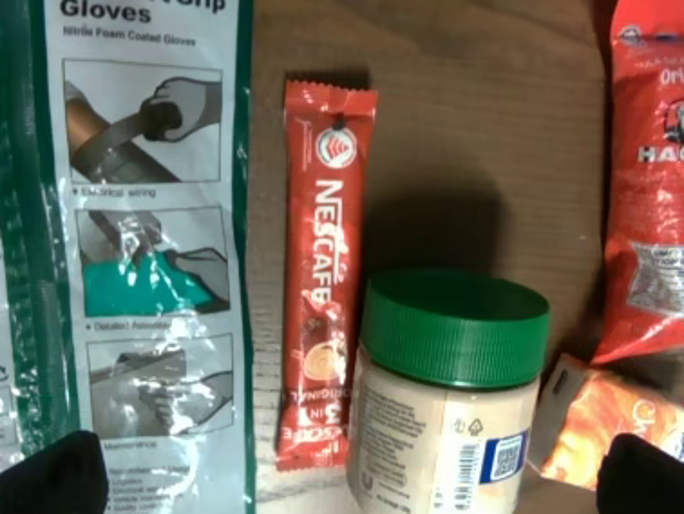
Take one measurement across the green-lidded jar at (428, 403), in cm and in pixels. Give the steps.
Physical span ≈ 6.0 cm
Edge pixels: (354, 391), (530, 420)
Span in pixels = √((530 - 354)² + (420 - 391)²) = 178 px
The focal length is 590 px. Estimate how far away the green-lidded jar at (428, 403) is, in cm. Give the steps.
Depth = focal length × physical span / span in pixels = 590 × 6.0 / 178 = 19.9 cm
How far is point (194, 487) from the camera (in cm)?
23.0
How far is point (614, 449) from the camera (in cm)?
9.1
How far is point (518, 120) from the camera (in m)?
0.237
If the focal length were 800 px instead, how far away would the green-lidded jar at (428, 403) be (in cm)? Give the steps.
Depth = focal length × physical span / span in pixels = 800 × 6.0 / 178 = 27.0 cm
